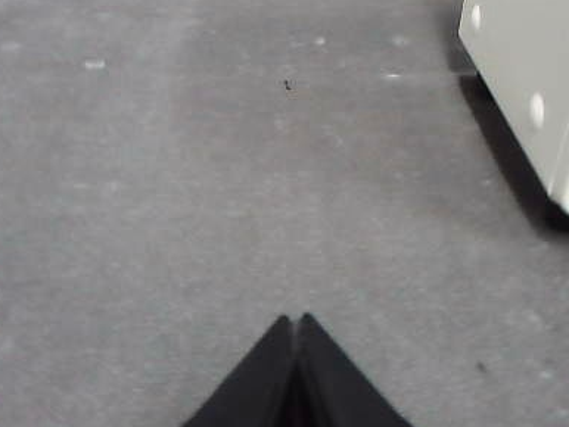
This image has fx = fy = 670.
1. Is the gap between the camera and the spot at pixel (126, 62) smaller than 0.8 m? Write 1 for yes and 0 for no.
1
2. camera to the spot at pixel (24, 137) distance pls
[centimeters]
Estimated at 40.9 cm.
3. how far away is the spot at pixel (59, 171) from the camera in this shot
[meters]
The spot at pixel (59, 171) sits about 0.381 m away.
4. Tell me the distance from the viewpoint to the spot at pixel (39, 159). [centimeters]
Estimated at 38.9 cm.
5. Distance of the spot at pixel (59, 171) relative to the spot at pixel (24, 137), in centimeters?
Close to 4.8 cm.
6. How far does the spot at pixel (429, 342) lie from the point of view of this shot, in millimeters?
279 mm.
